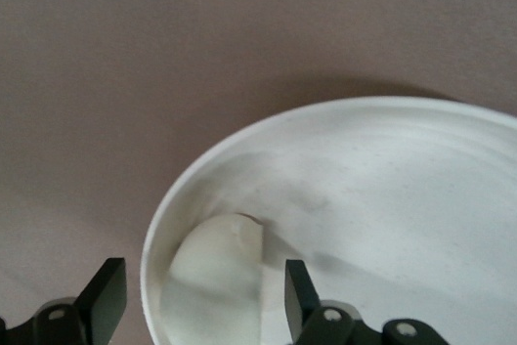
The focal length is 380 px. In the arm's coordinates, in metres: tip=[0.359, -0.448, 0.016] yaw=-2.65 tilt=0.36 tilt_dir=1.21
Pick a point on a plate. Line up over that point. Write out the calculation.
Plate: at (404, 196)
Spot straight below the gripper: (204, 290)
Offset right in the picture ≈ 0.078 m
Offset up in the picture ≈ 0.043 m
Picture right, in the arm's axes = (cos(yaw), sin(yaw)) = (cos(-2.65), sin(-2.65)) = (-0.882, -0.472)
Picture up, in the arm's axes = (-sin(yaw), cos(yaw)) = (0.472, -0.882)
Move = offset right × picture right + offset up × picture up = 0.078 × (-0.882, -0.472) + 0.043 × (0.472, -0.882) = (-0.049, -0.075) m
New position = tip + move = (0.359, -0.448) + (-0.049, -0.075) = (0.310, -0.523) m
Distance to move = √((-0.049)² + (-0.075)²) = 0.090 m
Lined up before the move (within 0.02 m)? 0.090 ≥ 0.02, so no
